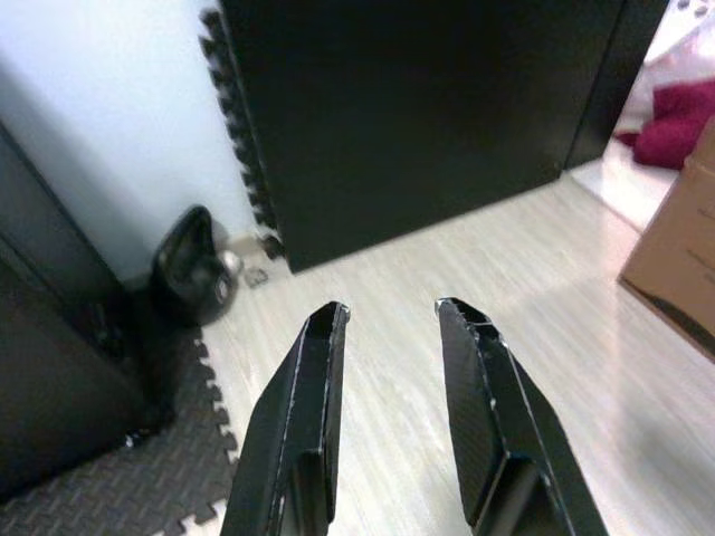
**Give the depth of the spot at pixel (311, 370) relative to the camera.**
about 7.9 cm

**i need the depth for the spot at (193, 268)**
about 95.0 cm

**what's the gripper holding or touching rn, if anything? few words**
nothing, jaws are empty

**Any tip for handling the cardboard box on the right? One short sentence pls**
Grip it gently by an edge or flap so the cardboard doesn't crush.

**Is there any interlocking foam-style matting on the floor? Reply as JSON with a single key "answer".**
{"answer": "yes"}

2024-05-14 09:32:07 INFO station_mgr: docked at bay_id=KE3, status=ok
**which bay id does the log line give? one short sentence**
The log gives bay id KE3.

